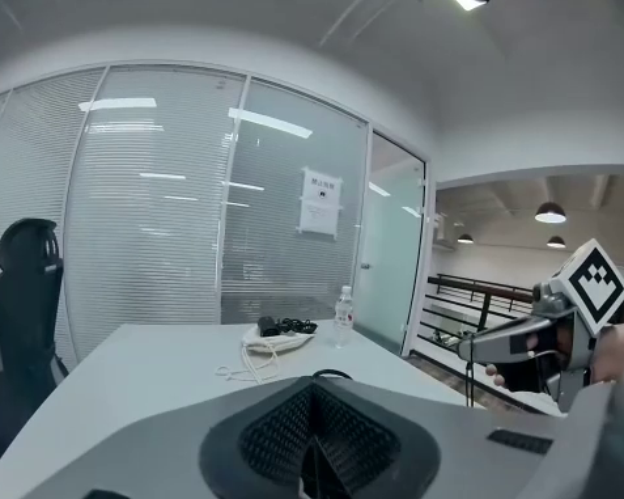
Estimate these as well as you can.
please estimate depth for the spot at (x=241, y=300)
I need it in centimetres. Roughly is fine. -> 128
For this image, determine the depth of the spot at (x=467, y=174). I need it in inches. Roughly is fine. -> 71
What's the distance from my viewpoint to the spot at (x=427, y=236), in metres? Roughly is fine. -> 2.04
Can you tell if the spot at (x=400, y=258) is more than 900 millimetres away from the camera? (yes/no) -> Yes
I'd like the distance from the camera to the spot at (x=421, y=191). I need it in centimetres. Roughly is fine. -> 213
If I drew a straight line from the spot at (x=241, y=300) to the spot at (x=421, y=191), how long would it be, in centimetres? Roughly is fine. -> 221
